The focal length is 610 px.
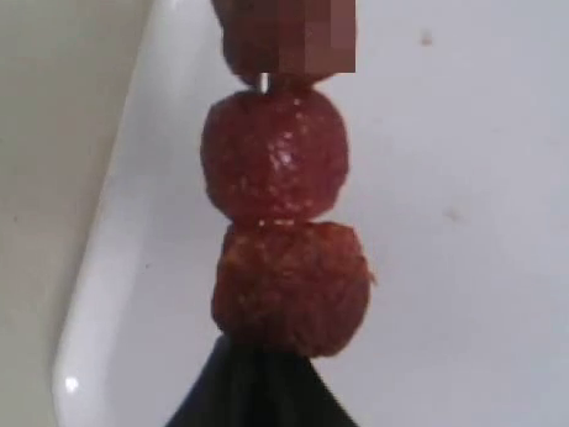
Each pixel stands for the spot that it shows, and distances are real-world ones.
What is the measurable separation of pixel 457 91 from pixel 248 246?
0.084 meters

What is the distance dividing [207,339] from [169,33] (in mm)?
104

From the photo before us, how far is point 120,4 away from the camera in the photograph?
230 mm

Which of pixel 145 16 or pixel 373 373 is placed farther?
pixel 145 16

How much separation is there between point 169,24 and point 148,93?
0.024 m

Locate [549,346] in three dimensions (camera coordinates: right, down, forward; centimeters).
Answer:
(6.2, 3.1, 14.8)

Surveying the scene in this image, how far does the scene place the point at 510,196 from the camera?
152mm

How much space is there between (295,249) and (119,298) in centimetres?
14.1

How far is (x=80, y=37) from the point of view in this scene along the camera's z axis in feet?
0.794

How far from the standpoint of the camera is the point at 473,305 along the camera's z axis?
0.514ft

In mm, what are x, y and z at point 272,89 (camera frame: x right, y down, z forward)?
(-2, -21, 101)

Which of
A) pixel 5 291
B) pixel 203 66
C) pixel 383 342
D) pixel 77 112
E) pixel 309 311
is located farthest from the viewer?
pixel 5 291

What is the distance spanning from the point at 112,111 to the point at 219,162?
144 mm

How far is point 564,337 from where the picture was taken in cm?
14.6

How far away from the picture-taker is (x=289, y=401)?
90mm

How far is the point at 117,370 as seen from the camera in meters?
0.225

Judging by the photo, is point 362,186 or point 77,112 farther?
point 77,112

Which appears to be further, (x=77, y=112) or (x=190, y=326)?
(x=77, y=112)

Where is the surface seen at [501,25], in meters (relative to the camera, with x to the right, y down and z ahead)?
(0.053, -0.046, 0.154)

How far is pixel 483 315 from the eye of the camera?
0.155 meters

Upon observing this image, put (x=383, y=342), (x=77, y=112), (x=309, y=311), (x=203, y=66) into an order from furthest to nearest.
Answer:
(x=77, y=112)
(x=203, y=66)
(x=383, y=342)
(x=309, y=311)

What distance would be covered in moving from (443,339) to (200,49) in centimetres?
12.0

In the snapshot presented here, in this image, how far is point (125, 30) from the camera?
228 mm
